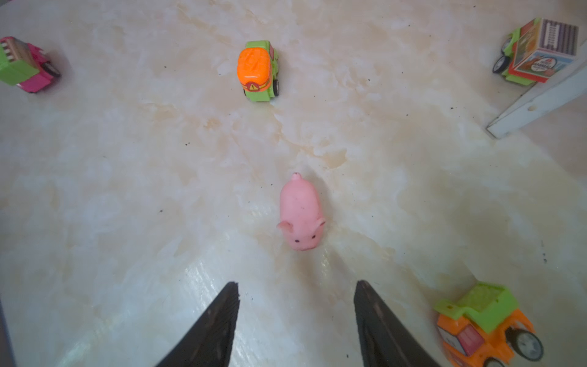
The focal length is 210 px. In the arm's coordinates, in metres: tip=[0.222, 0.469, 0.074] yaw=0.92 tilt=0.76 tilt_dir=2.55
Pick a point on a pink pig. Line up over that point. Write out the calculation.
Pink pig: at (302, 222)
Going straight down, the gripper lands at: (299, 272)
Gap right in the picture ≈ 0.004 m
Gap up in the picture ≈ 0.032 m
Picture right, in the arm's axes = (cos(yaw), sin(yaw)) = (cos(0.92), sin(0.92)) = (0.606, 0.796)
Picture up, in the arm's axes = (-sin(yaw), cos(yaw)) = (-0.796, 0.606)
Move = gap right · picture right + gap up · picture up = 0.004 · (0.606, 0.796) + 0.032 · (-0.796, 0.606) = (-0.023, 0.023) m
Target = tip + move = (0.222, 0.469) + (-0.023, 0.023) = (0.199, 0.492) m
Length of the move = √((-0.023)² + 0.023²) = 0.033 m
Lined up already (within 0.02 m)? 0.033 ≥ 0.02, so no
